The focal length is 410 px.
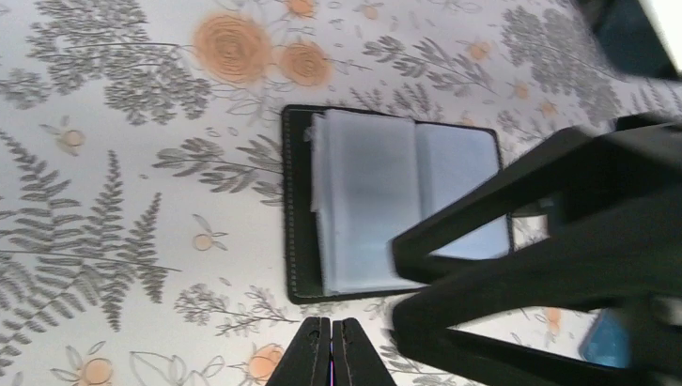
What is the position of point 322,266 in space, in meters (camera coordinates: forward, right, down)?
(0.211, -0.010, 0.038)

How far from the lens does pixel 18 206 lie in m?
0.161

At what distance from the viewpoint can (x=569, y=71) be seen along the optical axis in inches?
13.53

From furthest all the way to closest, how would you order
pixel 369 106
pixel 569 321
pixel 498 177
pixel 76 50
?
pixel 569 321, pixel 369 106, pixel 76 50, pixel 498 177

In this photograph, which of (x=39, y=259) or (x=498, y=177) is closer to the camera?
(x=498, y=177)

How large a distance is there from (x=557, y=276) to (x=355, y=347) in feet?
0.162

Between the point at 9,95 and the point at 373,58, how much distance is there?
0.624 feet

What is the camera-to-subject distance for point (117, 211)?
0.177m

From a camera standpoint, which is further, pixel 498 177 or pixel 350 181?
pixel 350 181

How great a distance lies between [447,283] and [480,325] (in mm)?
165

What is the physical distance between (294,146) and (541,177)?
0.126m

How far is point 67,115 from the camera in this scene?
17.5 centimetres

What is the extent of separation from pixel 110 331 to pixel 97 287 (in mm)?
19

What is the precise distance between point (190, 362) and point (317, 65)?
0.170 meters

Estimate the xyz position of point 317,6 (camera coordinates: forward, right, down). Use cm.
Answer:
(24.6, -1.4, -11.4)

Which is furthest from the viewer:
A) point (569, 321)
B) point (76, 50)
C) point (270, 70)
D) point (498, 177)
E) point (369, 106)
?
point (569, 321)

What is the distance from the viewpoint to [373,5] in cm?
26.6

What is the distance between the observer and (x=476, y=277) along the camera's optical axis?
4.07 inches

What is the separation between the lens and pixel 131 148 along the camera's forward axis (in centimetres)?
18.4

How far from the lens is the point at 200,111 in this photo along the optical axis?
0.663 ft

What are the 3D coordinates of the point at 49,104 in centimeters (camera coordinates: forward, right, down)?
(17.3, -12.9, -3.9)

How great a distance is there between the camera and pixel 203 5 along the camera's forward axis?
0.702 ft

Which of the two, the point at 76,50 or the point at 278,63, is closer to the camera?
the point at 76,50
